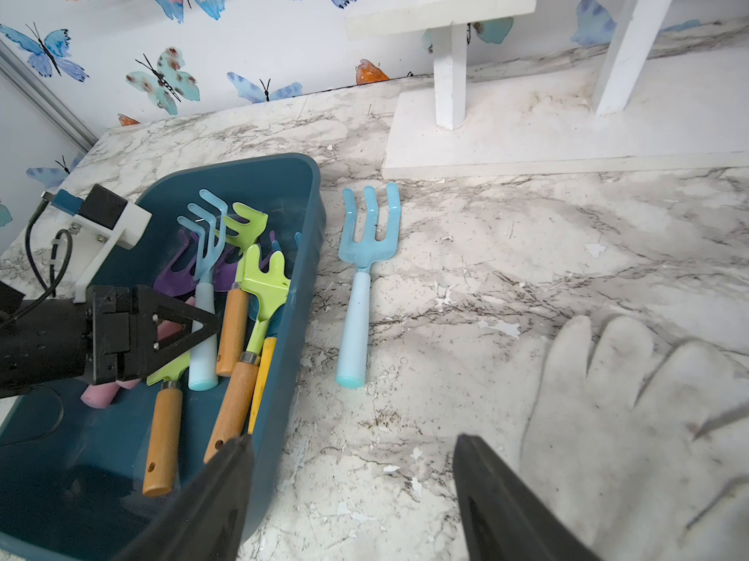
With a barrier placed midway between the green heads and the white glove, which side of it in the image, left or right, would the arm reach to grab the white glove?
right
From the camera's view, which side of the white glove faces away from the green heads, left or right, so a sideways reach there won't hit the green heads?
right
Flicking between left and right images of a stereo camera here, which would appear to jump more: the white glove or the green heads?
the white glove
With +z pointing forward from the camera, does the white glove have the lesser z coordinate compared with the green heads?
yes
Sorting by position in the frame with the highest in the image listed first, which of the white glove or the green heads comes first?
the green heads
